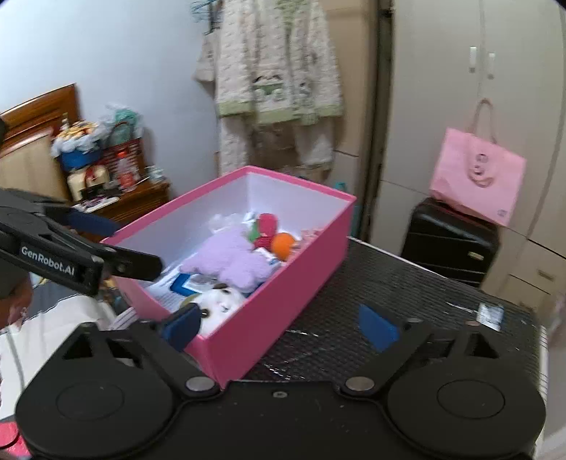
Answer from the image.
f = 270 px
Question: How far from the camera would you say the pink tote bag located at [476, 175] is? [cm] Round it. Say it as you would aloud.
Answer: Seventy-three centimetres.

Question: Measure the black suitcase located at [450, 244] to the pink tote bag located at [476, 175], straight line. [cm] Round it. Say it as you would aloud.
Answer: Twenty-six centimetres.

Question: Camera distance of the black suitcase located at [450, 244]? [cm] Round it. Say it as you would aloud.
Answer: Seventy-nine centimetres.

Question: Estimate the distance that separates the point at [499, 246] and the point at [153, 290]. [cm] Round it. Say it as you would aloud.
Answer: One hundred centimetres.

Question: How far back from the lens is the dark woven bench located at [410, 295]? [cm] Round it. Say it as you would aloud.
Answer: Thirty-six centimetres.

